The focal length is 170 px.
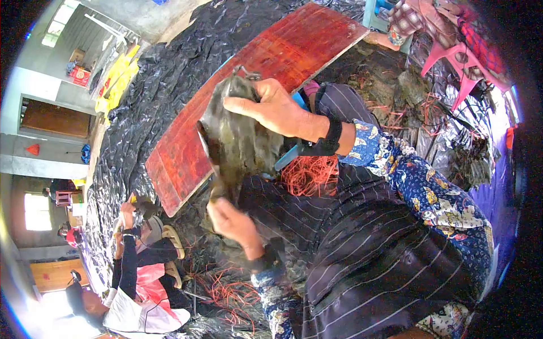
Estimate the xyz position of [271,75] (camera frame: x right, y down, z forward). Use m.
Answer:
(0.032, -0.250, 0.420)

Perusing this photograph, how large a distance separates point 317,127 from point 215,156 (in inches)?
7.02

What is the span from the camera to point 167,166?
0.525 m

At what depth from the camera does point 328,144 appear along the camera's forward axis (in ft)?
0.815

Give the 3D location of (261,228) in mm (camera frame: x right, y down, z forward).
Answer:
(5, 155, 430)

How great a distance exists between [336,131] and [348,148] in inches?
1.60

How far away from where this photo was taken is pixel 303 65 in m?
0.394

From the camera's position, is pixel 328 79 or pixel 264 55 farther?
pixel 328 79

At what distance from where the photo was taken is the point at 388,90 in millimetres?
687

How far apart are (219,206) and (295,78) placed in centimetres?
35.5

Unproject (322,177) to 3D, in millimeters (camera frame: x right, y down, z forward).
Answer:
(293, 46, 776)

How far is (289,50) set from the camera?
1.350 ft

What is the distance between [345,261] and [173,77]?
5.129ft

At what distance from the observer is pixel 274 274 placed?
13.47 inches

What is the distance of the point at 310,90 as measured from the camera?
30.31 inches

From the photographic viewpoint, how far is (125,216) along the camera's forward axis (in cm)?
64.4

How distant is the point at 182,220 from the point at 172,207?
608 millimetres

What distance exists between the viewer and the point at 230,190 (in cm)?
37.6

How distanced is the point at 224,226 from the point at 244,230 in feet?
0.138
